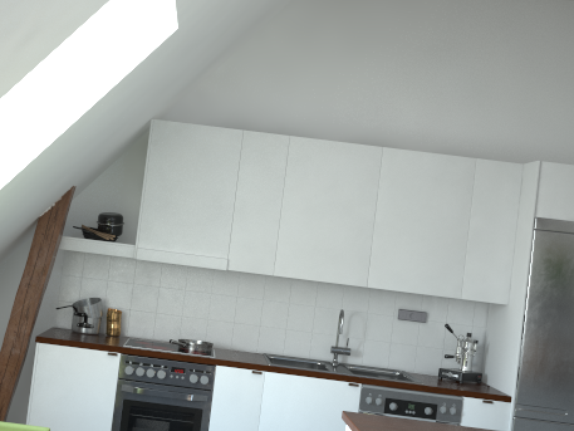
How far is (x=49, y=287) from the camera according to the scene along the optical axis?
750 centimetres

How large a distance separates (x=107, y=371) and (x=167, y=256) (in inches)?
32.5

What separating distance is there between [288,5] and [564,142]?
6.89 feet

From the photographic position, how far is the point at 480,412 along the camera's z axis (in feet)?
22.8

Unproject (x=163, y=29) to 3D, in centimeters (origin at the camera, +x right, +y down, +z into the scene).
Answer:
(-57, -86, 513)

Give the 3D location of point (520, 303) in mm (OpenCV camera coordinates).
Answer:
(1418, 534, 7006)

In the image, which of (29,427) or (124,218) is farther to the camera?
(124,218)

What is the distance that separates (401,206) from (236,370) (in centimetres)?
149

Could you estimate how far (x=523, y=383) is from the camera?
6937mm

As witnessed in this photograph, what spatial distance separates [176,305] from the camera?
7.56 metres

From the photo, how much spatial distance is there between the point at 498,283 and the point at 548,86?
1.48m

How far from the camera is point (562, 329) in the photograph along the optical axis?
6.96 m

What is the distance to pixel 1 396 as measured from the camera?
22.5 ft

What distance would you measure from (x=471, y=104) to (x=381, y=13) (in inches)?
34.6

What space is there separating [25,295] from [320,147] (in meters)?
2.10

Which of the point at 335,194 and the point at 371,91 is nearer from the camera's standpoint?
the point at 335,194

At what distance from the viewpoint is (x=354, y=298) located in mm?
7650

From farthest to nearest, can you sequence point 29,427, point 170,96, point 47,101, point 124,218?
point 124,218
point 170,96
point 29,427
point 47,101

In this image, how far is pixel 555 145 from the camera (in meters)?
7.78

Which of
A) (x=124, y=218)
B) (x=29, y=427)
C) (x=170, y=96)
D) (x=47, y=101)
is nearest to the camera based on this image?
(x=47, y=101)

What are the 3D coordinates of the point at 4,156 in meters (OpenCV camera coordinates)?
(-1.31, -0.27, 5.06)

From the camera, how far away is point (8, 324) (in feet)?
22.5
